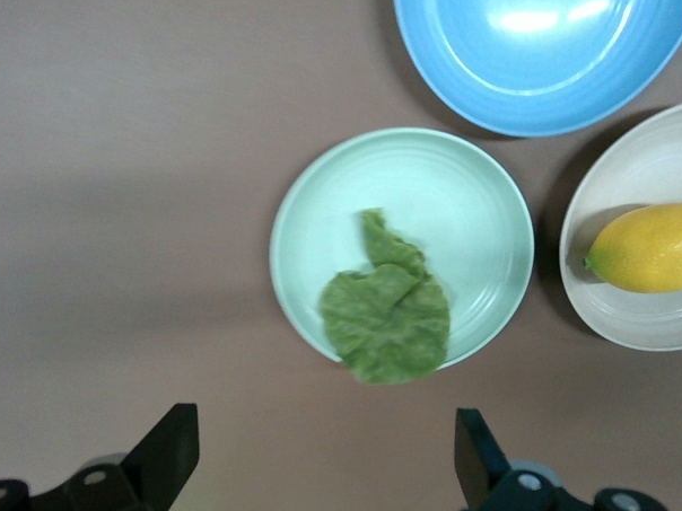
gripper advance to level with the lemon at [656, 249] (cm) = 13.6
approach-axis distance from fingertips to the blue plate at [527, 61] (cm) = 15.9
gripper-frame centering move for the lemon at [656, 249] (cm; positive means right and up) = [21.5, 6.0]
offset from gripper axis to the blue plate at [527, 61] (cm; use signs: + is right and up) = [13.2, 19.1]
